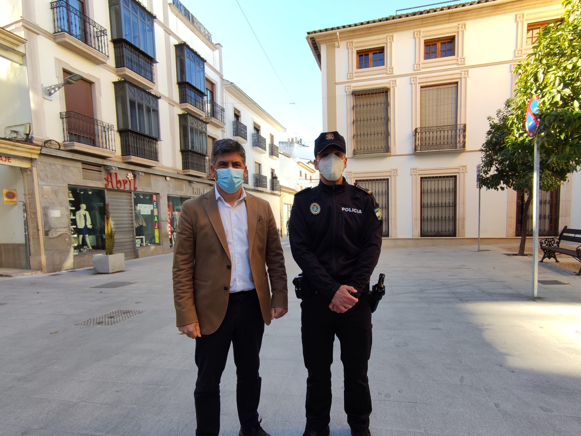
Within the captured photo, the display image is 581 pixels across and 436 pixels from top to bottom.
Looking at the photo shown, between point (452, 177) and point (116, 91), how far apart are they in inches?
572

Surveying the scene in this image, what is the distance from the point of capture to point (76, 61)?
34.1ft

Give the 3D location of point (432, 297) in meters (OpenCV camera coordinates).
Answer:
(2.46, 1.38, 5.40)

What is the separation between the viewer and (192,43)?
55.5ft

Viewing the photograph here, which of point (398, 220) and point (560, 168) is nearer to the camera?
point (560, 168)

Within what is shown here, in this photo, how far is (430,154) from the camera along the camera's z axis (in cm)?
1430

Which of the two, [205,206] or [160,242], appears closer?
[205,206]

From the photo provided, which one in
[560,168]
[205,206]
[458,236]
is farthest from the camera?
[458,236]

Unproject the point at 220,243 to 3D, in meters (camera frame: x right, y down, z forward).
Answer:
(-0.45, 0.16, 2.02)

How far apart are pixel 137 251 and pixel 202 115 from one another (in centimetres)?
829

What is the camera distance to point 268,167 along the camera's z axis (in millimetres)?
27450

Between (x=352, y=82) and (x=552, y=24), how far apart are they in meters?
9.65

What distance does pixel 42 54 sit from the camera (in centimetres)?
928

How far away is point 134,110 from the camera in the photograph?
12.6 m

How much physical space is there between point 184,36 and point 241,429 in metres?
18.5

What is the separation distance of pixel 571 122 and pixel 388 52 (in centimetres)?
1187

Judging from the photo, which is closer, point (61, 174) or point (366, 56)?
point (61, 174)

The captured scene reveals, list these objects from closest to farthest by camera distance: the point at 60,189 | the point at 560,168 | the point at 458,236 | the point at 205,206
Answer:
the point at 205,206, the point at 560,168, the point at 60,189, the point at 458,236

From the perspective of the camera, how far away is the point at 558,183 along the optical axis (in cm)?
880

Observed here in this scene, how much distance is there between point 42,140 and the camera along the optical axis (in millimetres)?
9185

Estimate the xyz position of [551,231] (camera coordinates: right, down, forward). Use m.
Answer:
(11.35, 0.57, 13.55)

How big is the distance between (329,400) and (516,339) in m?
2.71

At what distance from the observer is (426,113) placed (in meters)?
14.5
